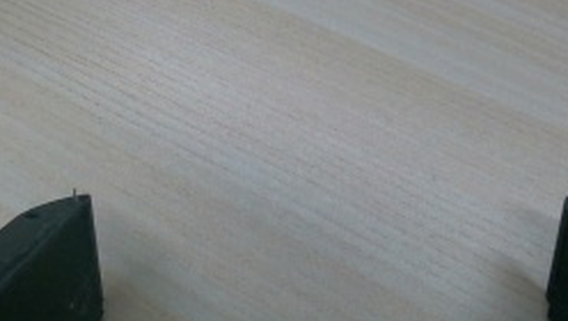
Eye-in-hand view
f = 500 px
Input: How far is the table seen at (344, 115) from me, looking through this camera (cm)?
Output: Somewhere near 12.3 cm.
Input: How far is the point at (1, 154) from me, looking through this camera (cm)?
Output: Somewhere near 11.7 cm.
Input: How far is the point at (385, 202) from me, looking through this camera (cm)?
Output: Somewhere near 11.1 cm.
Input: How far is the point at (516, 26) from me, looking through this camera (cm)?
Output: Somewhere near 13.8 cm.
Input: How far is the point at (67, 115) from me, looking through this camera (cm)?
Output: Somewhere near 12.2 cm.
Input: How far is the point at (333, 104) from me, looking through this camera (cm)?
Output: Somewhere near 12.5 cm.
